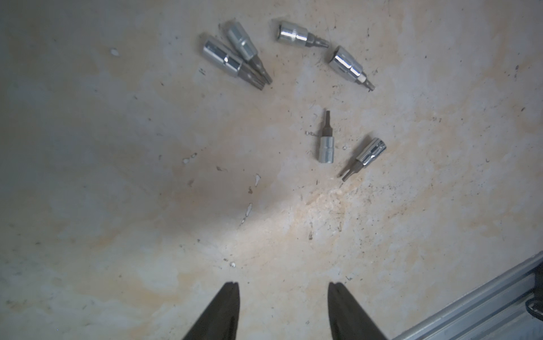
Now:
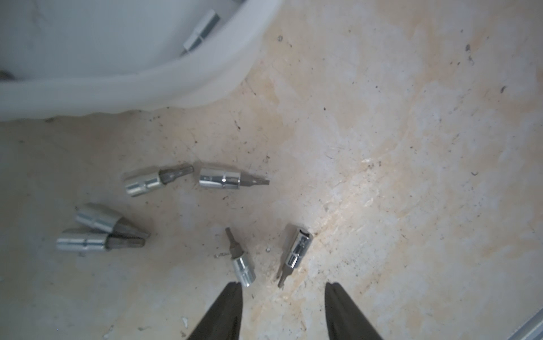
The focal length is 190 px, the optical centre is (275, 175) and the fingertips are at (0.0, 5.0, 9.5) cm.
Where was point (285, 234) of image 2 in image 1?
[360, 142]
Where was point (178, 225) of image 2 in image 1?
[291, 90]
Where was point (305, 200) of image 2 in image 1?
[385, 120]
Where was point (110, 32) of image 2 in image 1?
out of view
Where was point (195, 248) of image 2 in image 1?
[294, 117]
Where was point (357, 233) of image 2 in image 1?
[405, 166]
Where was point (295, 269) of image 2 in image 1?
[358, 172]
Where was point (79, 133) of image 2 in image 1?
out of view
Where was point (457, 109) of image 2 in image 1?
[496, 107]
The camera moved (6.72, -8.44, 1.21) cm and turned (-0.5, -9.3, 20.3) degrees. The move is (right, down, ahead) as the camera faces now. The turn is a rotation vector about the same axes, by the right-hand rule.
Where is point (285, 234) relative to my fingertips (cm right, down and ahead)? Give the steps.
In image 1: (360, 142)
Lens distortion: small
With the camera's turn undone = (360, 142) rotated by (0.5, 9.3, -20.3) degrees = (381, 102)
Disparity in y = 102 − 234 = -132 px
Pixels from centre = 102 − 175 = -73 px
Depth = (focal length × move down − pixels from centre × move ahead) ÷ disparity = (190 × (-8.44) − (-73) × 1.21) ÷ (-132) = (-1603.6 − (-88.33)) ÷ (-132) = -1515.27 ÷ (-132) = 11.5 cm
Right of the camera ≈ 0.6 cm
Down from the camera ≈ 3.3 cm
From the fingertips = (right, down, depth) − fingertips = (0.6, 3.3, 11.5) − (0.0, 5.0, 9.5) = (0.6, -1.7, 2.0) cm
If I closed now, would that point be between the fingertips? no
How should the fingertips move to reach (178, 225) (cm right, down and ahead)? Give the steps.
In image 1: (291, 90)
Lens distortion: small
With the camera's turn undone = (291, 90) rotated by (0.5, 9.3, -20.3) degrees = (290, 81)
Disparity in y = 81 − 225 = -144 px
Pixels from centre = 81 − 175 = -94 px
Depth = (focal length × move down − pixels from centre × move ahead) ÷ disparity = (190 × (-8.44) − (-94) × 1.21) ÷ (-144) = (-1603.6 − (-113.74)) ÷ (-144) = -1489.86 ÷ (-144) = 10.3 cm
Right of the camera ≈ -5.3 cm
Down from the camera ≈ 2.5 cm
From the fingertips = (right, down, depth) − fingertips = (-5.3, 2.5, 10.3) − (0.0, 5.0, 9.5) = (-5.3, -2.5, 0.8) cm
If I closed now, would that point be between the fingertips? no
